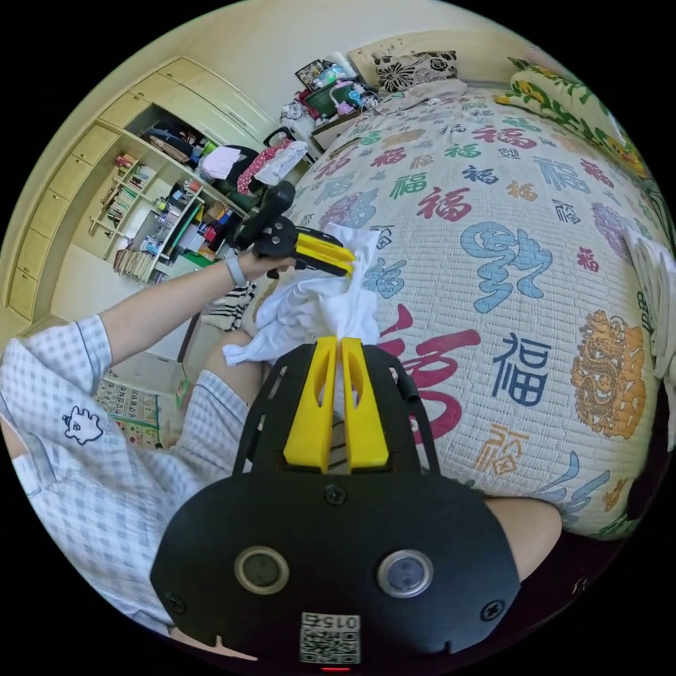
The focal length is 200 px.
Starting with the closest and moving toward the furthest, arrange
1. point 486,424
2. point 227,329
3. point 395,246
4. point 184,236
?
point 486,424, point 395,246, point 227,329, point 184,236

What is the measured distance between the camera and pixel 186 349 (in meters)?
2.283

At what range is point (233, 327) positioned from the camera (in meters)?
0.528

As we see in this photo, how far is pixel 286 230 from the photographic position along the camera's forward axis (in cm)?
25.9

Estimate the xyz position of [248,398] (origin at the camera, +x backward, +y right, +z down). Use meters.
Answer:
(-0.401, -0.203, 0.123)

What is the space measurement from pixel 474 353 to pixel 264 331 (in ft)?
1.301

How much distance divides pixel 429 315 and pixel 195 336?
9.130 feet

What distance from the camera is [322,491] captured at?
4.5 centimetres

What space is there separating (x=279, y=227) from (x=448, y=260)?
0.261 metres

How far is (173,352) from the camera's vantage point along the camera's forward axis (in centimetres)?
213.8

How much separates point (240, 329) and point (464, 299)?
0.531m

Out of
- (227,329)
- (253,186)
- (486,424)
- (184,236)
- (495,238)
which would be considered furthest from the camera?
(184,236)

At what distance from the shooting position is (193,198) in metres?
1.328

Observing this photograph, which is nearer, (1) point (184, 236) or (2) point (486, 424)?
(2) point (486, 424)

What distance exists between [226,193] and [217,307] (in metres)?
1.986

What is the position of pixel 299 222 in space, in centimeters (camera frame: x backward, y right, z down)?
(-56.4, -13.0, -38.6)

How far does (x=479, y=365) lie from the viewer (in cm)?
21.0

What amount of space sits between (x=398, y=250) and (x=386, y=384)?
1.021 ft

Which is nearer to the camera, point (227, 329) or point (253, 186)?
point (227, 329)

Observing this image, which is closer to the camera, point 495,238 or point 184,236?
point 495,238

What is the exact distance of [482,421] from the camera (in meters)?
0.188

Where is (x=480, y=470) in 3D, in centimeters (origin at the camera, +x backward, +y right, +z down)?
(-17.5, 17.1, 15.5)

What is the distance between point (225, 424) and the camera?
1.089ft
